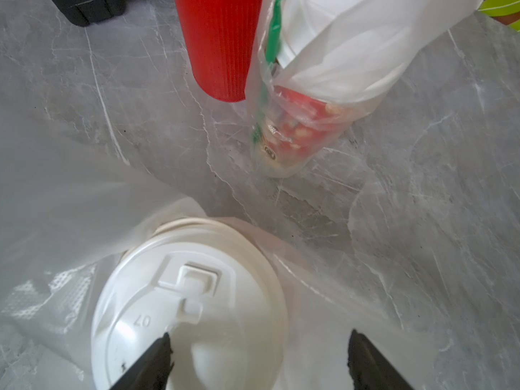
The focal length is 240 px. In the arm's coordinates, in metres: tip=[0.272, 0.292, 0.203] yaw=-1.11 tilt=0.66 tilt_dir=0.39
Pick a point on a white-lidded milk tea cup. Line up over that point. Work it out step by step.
White-lidded milk tea cup: pixel (186, 316)
Going straight down, the gripper lands at: (254, 347)
Gap right in the picture ≈ -0.029 m
Gap up in the picture ≈ 0.012 m
Picture right, in the arm's axes = (cos(yaw), sin(yaw)) = (cos(-1.11), sin(-1.11)) = (0.445, -0.896)
Picture up, in the arm's axes = (-sin(yaw), cos(yaw)) = (0.896, 0.445)
Move = gap right × picture right + gap up × picture up = -0.029 × (0.445, -0.896) + 0.012 × (0.896, 0.445) = (-0.002, 0.031) m
Goal = tip + move = (0.272, 0.292) + (-0.002, 0.031) = (0.270, 0.323) m
Distance to move = √((-0.002)² + 0.031²) = 0.031 m
Already lined up (within 0.02 m)? 0.031 ≥ 0.02, so no
